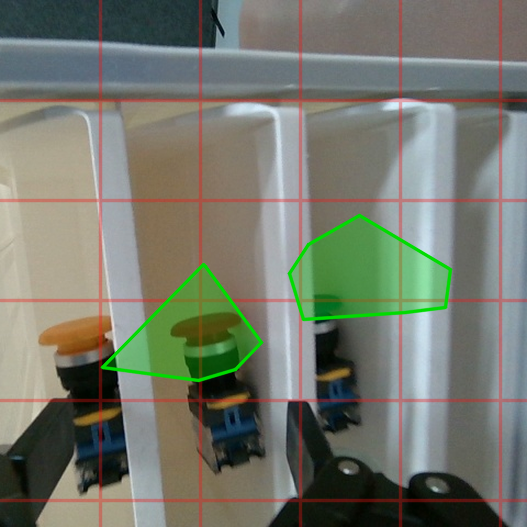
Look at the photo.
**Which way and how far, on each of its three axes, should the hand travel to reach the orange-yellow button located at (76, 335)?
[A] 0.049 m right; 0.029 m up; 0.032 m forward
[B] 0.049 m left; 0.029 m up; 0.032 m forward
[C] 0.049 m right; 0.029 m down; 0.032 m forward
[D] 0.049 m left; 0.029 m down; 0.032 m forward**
B

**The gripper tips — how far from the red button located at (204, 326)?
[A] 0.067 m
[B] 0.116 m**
A

